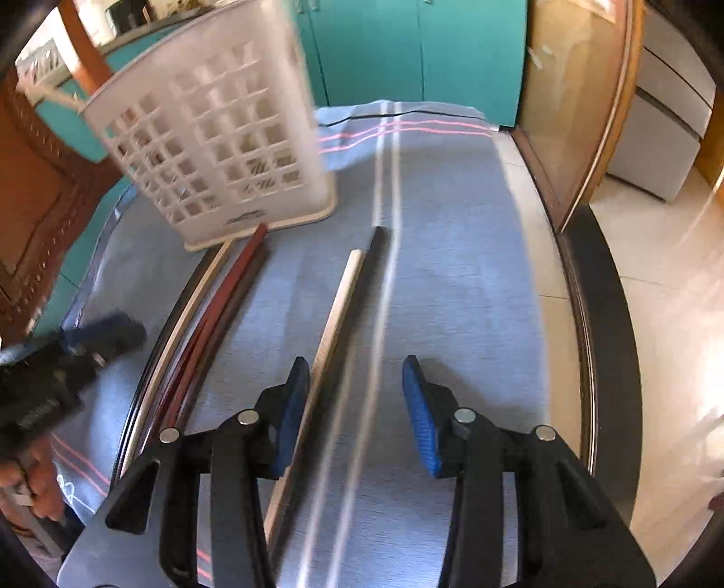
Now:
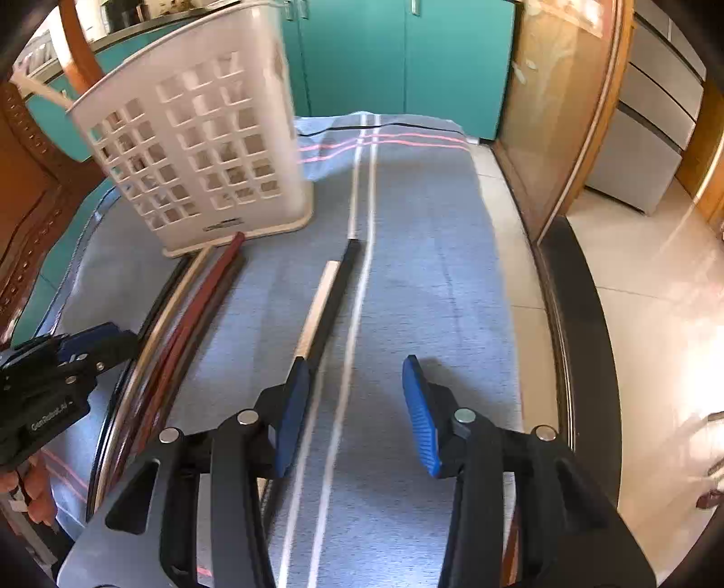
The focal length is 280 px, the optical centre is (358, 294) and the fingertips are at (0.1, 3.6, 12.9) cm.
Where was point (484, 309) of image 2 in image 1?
[513, 299]
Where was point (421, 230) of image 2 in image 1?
[448, 218]
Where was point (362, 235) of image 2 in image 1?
[387, 224]
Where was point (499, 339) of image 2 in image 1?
[528, 331]
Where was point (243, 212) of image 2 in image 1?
[265, 204]
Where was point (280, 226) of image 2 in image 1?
[304, 217]
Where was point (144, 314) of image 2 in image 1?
[169, 307]
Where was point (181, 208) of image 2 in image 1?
[202, 201]
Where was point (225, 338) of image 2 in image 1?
[250, 331]
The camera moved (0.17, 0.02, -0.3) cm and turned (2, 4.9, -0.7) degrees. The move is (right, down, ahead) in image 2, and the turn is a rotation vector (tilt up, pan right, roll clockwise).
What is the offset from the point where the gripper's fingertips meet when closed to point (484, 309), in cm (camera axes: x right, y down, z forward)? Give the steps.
In image 1: (513, 299)
Lens distortion: too large to triangulate
Depth by eye ≈ 13.4 cm
Right of the camera ≈ 6.5 cm
Down from the camera ≈ 0.8 cm
Offset = (right, down, depth) - fingertips = (6.5, 0.8, 13.4) - (0.1, 3.6, 12.9) = (6.4, -2.8, 0.5) cm
Would the fingertips close on that exact spot? no
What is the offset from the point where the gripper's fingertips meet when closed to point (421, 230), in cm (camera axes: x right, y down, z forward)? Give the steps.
In image 1: (448, 218)
Lens distortion: small
With the camera's turn undone = (448, 218) rotated by (-2, -4.9, 0.7) degrees = (422, 231)
Disparity in x = 422 - 421 = 1 px, too small to triangulate
Depth by eye ≈ 16.8 cm
Right of the camera ≈ 4.0 cm
Down from the camera ≈ -4.0 cm
Offset = (right, down, depth) - fingertips = (4.0, -4.0, 16.8) - (0.1, 3.6, 12.9) = (3.9, -7.6, 3.9) cm
Would the fingertips close on that exact spot? no
